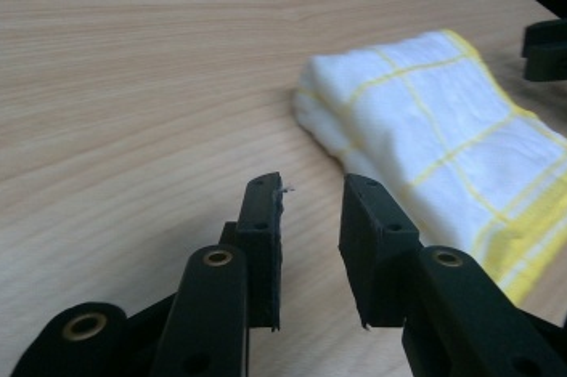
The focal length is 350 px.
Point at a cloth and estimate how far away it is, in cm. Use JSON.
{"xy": [403, 106], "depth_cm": 15.5}
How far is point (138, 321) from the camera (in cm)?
6.5
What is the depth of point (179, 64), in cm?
17.2
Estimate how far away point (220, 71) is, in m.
0.178
